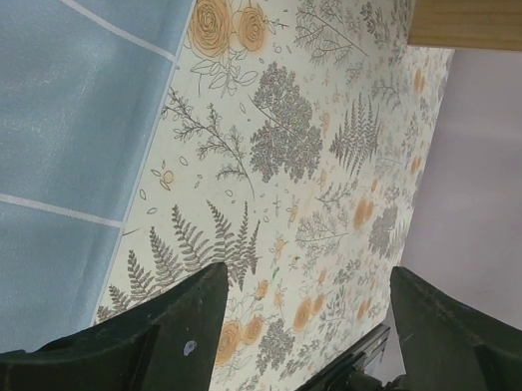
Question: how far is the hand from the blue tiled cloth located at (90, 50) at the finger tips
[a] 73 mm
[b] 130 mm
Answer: [b] 130 mm

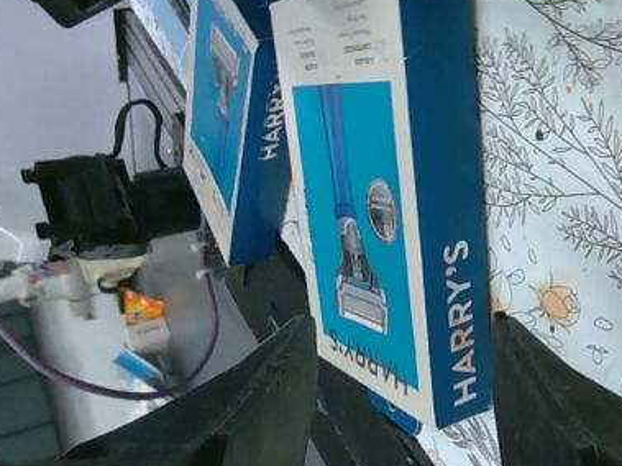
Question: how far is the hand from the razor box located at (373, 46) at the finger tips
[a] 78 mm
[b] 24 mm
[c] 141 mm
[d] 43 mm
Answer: [c] 141 mm

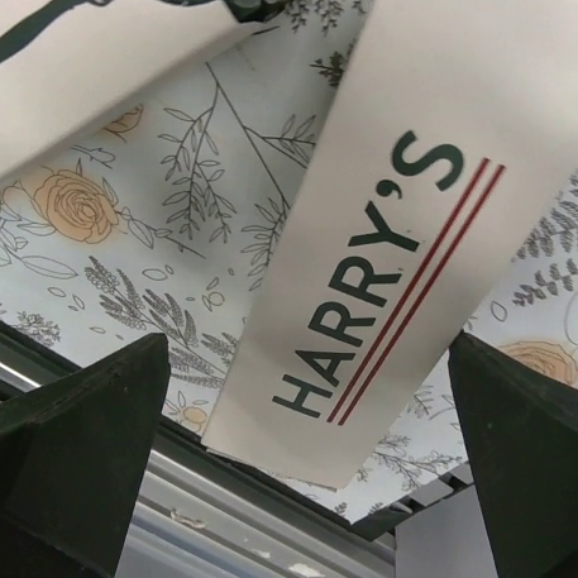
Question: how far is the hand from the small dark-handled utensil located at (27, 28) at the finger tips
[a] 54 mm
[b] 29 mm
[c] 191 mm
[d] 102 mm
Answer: [d] 102 mm

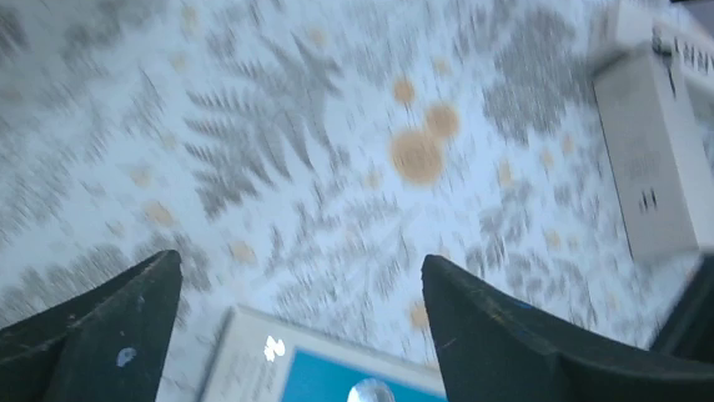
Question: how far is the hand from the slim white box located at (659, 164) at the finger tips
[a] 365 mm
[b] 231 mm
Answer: [a] 365 mm

